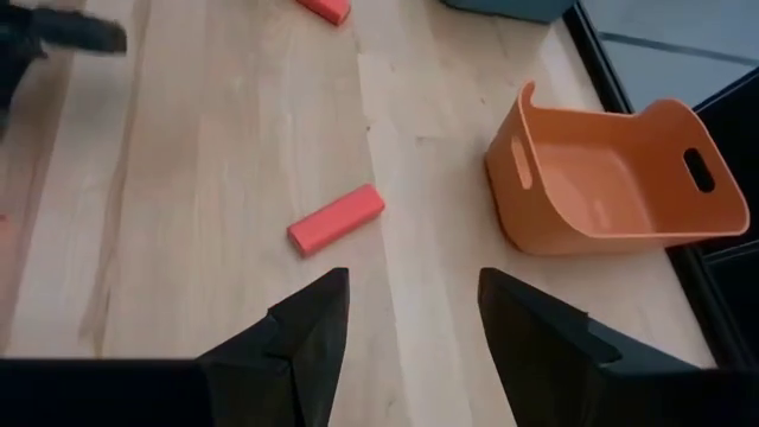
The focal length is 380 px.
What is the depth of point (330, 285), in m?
0.089
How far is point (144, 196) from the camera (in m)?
0.271
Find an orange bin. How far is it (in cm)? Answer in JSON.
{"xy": [617, 178], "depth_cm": 40.8}
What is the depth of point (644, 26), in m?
2.271
